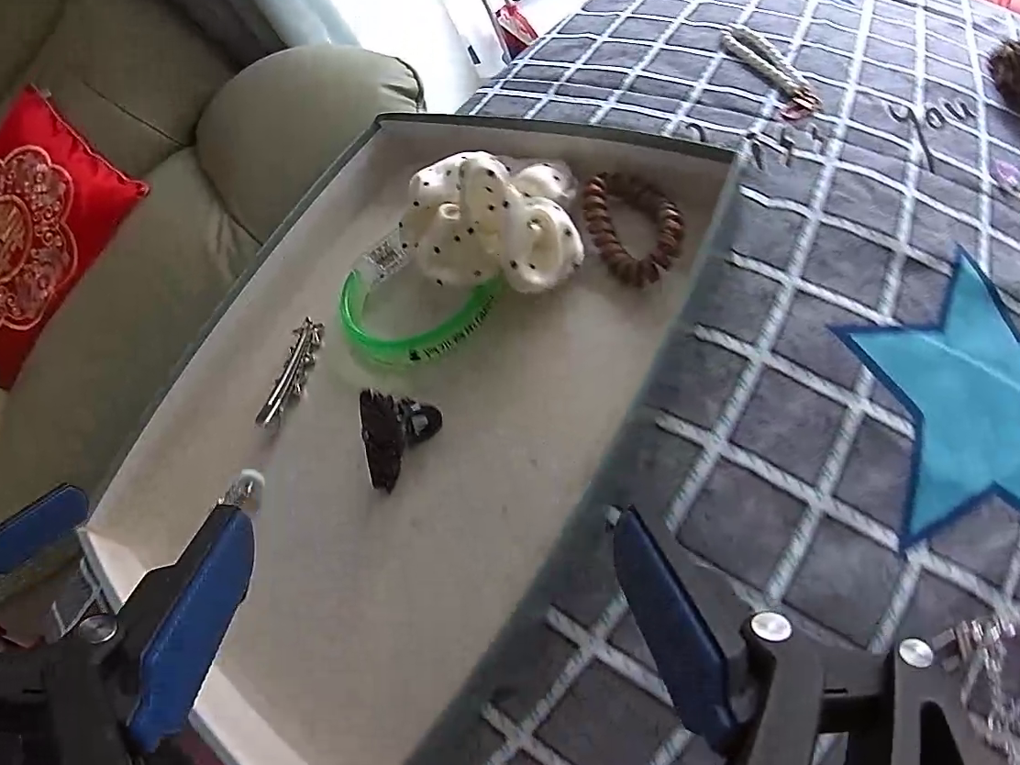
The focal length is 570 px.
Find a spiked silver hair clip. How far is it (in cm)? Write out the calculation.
Pixel: (288, 374)
Edges: (271, 425), (316, 321)
Span in pixels = √((316 - 271)² + (425 - 321)²) = 113 px
Physical span ≈ 5.6 cm
Distance = focal length × physical span / span in pixels = 570 × 5.6 / 113 = 28.2 cm
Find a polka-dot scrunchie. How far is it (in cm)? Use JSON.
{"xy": [497, 223], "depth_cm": 19.7}
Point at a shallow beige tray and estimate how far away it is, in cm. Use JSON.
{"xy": [411, 565], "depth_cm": 19.8}
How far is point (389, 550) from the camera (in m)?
0.20
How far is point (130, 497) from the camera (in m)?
0.26
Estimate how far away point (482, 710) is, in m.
0.16
